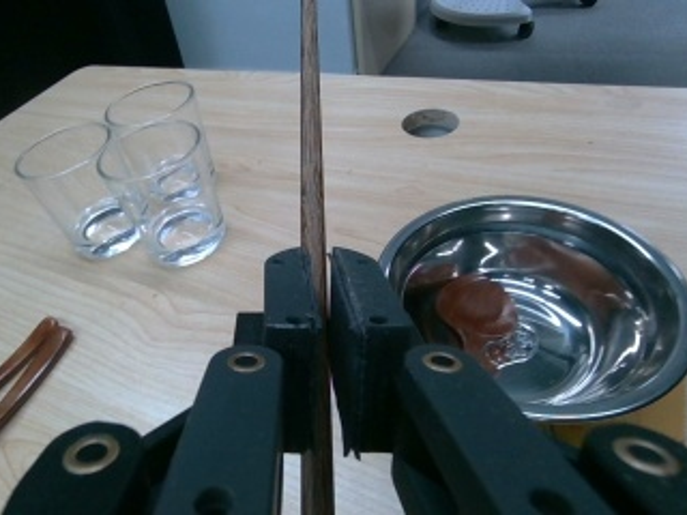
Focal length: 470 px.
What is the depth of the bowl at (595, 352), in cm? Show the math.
Real size ≈ 13.3 cm
Edge pixels: (429, 210), (668, 389)
Size in the image = √((668 - 429)² + (389 - 210)²) = 299 px
Distance from the camera = focal length × real size / size in the image = 470 × 13.3 / 299 = 20.9 cm
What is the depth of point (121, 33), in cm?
154.4
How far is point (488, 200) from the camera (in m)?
0.26
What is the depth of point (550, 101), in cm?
40.7
